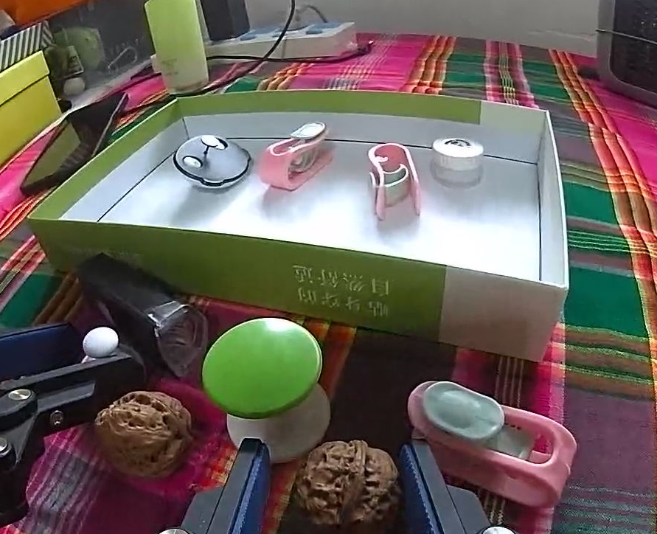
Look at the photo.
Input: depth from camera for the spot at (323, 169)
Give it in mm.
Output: 253 millimetres
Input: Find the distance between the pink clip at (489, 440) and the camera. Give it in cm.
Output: 10 centimetres
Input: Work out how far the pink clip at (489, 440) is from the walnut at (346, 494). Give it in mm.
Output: 39 millimetres
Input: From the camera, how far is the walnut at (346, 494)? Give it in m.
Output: 0.10 metres
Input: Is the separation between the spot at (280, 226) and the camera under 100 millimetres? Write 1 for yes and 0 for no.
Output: 0
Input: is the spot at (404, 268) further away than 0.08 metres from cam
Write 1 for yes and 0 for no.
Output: 1
